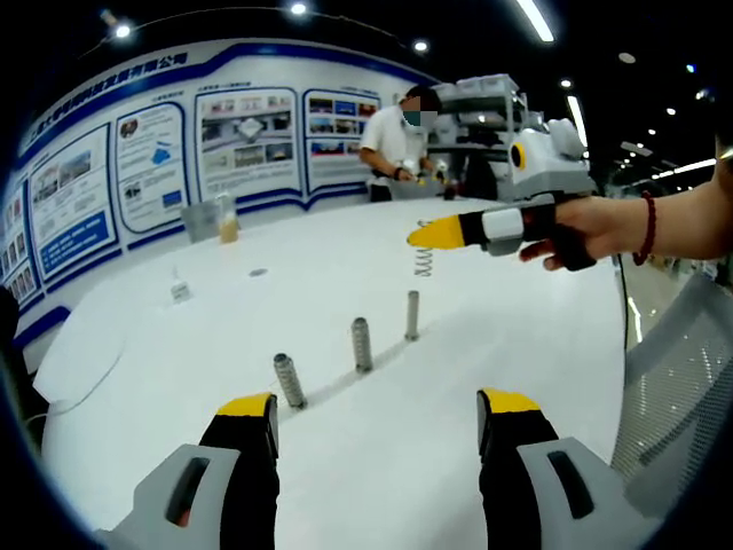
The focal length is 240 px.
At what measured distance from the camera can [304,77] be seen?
1663mm

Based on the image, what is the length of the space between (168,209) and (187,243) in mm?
355

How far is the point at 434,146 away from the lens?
7.434 feet

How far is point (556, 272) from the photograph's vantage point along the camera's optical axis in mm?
413

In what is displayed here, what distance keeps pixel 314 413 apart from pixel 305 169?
2.340 m

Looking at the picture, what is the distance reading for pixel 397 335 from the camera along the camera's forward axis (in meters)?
0.275

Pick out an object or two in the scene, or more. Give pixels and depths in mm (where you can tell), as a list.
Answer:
- cup (230,224): 708 mm
- spring (424,261)
- person (395,138): 1314 mm

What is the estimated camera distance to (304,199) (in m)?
2.224

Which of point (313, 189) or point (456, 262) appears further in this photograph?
point (313, 189)

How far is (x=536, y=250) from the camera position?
210 millimetres

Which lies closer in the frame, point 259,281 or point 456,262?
point 259,281

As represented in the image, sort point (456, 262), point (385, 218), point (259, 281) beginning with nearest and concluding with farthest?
1. point (259, 281)
2. point (456, 262)
3. point (385, 218)

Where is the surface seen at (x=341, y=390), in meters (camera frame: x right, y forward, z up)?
(-0.028, 0.205, -0.099)

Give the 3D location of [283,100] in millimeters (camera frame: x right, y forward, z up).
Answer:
(-818, 1663, 1657)

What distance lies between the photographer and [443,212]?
103.5cm

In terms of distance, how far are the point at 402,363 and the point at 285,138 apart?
2.290 metres

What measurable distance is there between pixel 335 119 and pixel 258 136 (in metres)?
0.818

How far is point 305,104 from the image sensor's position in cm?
181.0
